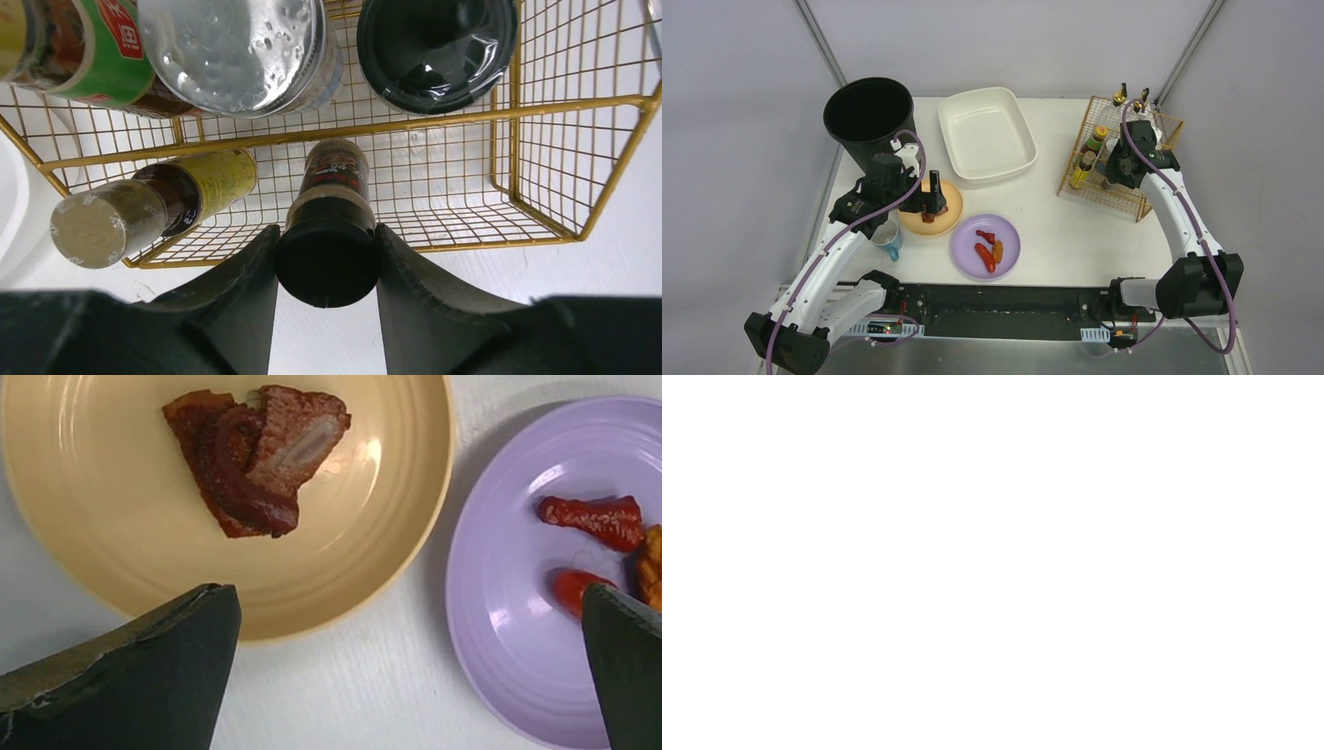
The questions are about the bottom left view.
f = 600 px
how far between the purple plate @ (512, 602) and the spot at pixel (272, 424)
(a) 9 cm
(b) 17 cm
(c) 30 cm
b

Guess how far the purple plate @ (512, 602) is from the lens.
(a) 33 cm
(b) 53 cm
a

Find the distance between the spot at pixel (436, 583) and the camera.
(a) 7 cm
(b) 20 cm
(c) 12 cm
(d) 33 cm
d

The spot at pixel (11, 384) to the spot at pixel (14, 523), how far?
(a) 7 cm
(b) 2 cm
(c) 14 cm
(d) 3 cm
a

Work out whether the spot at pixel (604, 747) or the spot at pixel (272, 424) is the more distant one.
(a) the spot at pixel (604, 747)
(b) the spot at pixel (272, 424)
a

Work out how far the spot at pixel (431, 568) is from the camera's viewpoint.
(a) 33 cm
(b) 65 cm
a

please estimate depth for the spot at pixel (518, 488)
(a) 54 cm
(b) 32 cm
b

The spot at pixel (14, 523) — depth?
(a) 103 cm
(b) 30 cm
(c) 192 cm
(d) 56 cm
b

